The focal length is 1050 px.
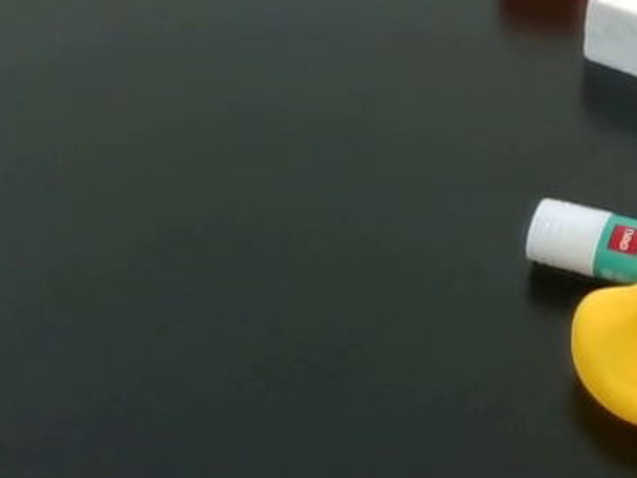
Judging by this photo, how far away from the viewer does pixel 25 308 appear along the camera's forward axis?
354 millimetres

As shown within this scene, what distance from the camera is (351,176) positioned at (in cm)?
37.9

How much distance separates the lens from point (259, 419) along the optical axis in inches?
11.99

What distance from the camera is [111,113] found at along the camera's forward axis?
433mm

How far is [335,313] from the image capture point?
1.085ft

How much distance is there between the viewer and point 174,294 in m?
0.348

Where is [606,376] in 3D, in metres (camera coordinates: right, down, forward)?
(0.077, 0.037, 0.283)

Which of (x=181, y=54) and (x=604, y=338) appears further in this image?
(x=181, y=54)

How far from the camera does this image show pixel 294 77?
431 millimetres

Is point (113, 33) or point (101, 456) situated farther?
point (113, 33)

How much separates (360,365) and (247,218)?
82mm

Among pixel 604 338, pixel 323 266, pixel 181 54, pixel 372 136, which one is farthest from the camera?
pixel 181 54

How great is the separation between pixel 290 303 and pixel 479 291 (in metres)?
0.060

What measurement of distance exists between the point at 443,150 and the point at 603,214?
0.073 m

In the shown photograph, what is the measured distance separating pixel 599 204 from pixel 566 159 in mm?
26

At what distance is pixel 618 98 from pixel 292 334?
15.4 cm

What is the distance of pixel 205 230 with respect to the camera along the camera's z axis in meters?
0.370

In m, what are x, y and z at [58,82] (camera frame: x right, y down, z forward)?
(-0.112, -0.067, 0.456)

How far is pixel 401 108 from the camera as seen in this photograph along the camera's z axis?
0.404 meters

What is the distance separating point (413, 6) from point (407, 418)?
21.9 centimetres

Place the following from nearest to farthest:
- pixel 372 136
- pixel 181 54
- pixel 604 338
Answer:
pixel 604 338
pixel 372 136
pixel 181 54

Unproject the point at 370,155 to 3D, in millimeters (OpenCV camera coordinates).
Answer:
(19, -30, 387)

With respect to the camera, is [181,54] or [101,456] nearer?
[101,456]
